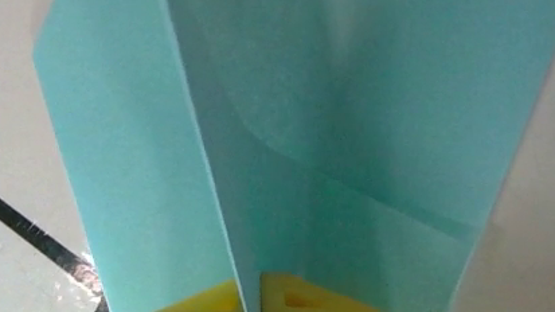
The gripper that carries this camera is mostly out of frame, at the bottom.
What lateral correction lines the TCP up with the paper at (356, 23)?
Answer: right 1.8 centimetres
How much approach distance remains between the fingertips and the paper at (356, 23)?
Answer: 2.6 centimetres
